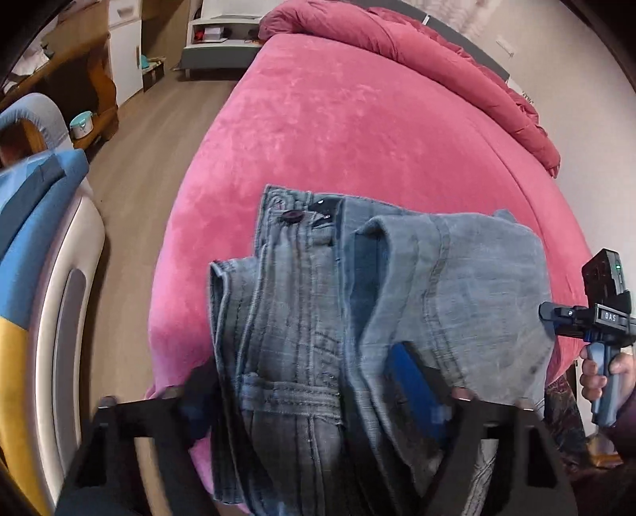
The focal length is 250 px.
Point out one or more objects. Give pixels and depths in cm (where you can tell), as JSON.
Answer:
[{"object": "pink duvet", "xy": [417, 48]}, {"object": "pink bed", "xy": [338, 119], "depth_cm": 25.2}]

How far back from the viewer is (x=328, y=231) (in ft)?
0.450

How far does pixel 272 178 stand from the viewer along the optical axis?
0.610 feet

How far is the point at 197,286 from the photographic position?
0.133 metres

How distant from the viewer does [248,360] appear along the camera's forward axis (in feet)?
0.296

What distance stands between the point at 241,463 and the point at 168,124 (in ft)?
3.992

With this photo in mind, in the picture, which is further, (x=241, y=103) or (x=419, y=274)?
(x=241, y=103)

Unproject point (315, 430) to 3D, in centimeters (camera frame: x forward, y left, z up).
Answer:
(8.4, 0.0, -6.2)

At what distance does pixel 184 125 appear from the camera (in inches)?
31.77

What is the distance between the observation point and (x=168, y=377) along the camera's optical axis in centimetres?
10.6

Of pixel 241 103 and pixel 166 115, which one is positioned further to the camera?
pixel 166 115

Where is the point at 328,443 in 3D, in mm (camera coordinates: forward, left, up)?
(83, -5, -68)

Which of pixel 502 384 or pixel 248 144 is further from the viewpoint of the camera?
pixel 248 144

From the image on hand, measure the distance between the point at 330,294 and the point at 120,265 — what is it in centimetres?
67.0

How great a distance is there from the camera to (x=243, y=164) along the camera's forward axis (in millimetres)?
187

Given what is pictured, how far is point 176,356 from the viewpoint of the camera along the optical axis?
4.42 inches

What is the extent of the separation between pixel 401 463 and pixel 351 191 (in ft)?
0.646

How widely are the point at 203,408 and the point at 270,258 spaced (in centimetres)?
7.3
